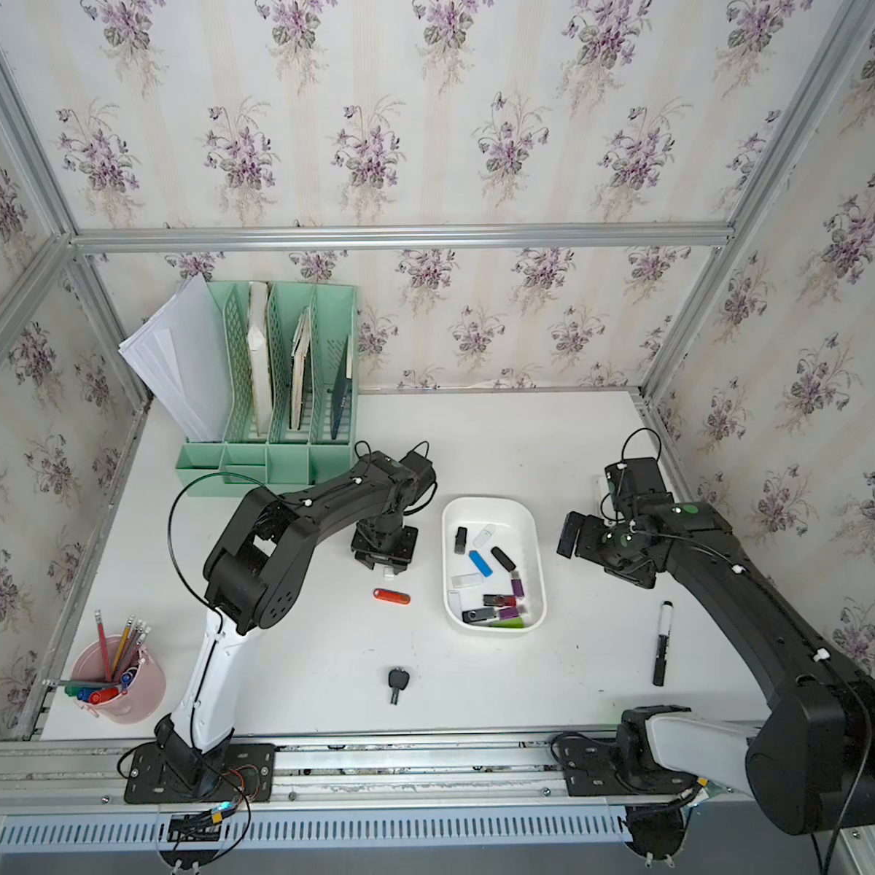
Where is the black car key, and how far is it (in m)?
(397, 679), 0.803 m
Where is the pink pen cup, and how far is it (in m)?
(90, 670), 0.767 m
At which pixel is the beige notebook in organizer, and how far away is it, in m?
(300, 380), 1.043 m
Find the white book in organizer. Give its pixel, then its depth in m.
(257, 338), 0.940 m
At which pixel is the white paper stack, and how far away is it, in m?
(180, 351), 0.965 m
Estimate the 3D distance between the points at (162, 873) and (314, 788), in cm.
20.8
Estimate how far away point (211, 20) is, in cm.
74.7
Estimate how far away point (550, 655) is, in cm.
86.1
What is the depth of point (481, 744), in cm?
78.2
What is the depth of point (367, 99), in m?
0.833
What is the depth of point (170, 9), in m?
0.737
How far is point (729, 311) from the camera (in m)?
1.025
